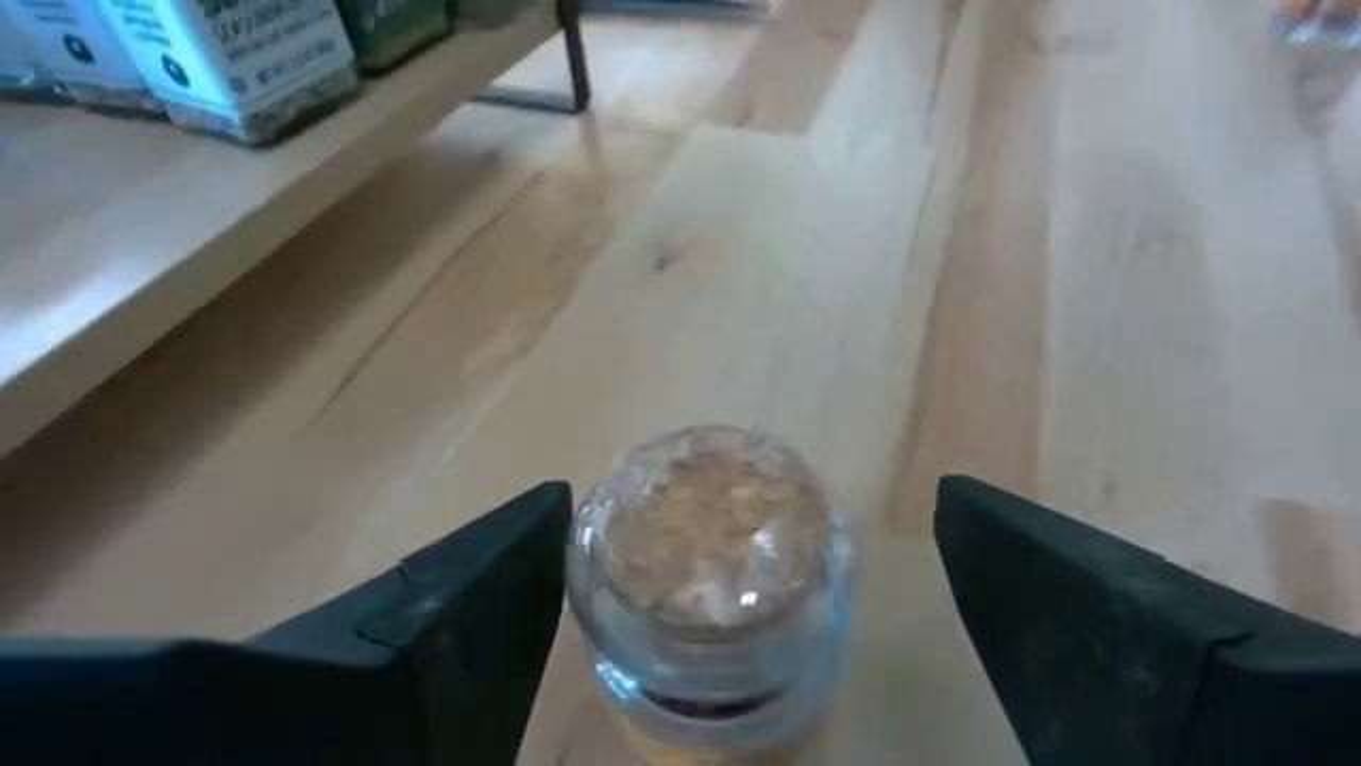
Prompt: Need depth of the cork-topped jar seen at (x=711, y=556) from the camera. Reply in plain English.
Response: Roughly 90 mm.

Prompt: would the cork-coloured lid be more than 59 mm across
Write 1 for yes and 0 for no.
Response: 0

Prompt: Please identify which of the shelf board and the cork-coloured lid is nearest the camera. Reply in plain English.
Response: the cork-coloured lid

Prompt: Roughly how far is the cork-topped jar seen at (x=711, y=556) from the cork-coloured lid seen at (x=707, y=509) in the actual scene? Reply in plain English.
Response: I get 7 mm.

